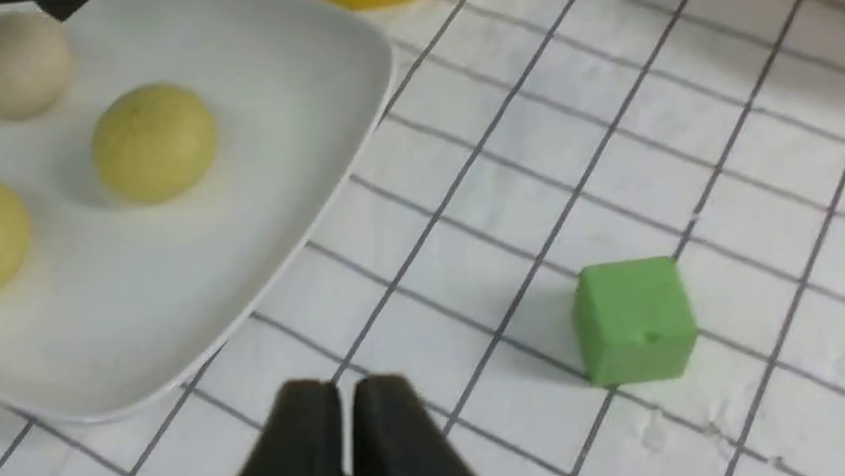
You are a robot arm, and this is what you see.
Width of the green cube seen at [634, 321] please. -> That'd be about 1.7 inches.
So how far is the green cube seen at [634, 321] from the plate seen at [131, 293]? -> Close to 7.8 inches.
